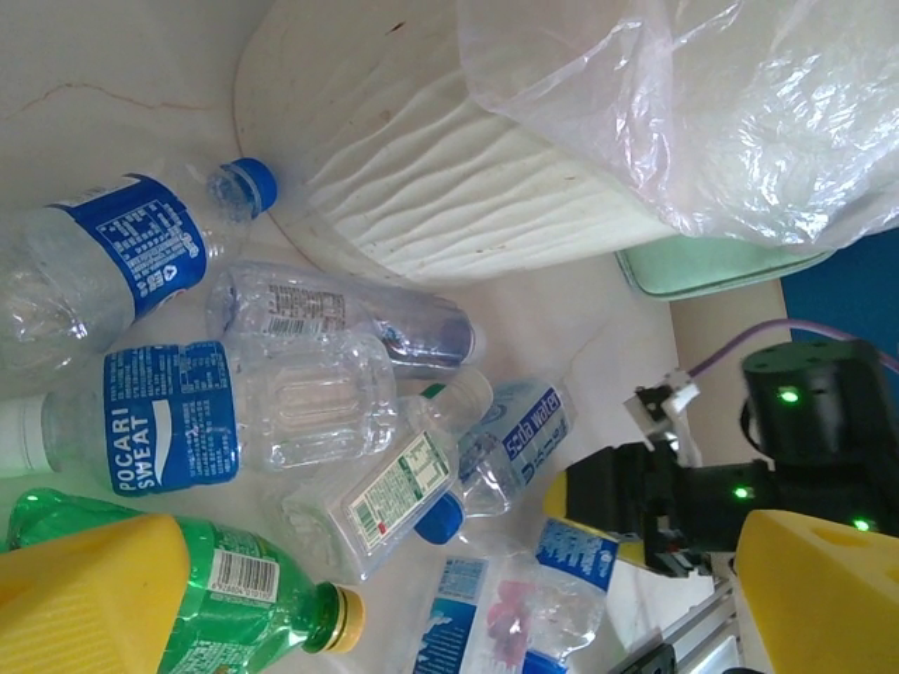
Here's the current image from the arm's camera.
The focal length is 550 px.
the on-screen vertical direction for getting the Pocari bottle at x=212, y=413 to the green bottle at x=232, y=591 is down
From the jaws, the green bottle at x=232, y=591 is off to the left as seen in the photo.
Horizontally, the Pocari bottle at x=212, y=413 falls on this side of the gripper in the photo: left
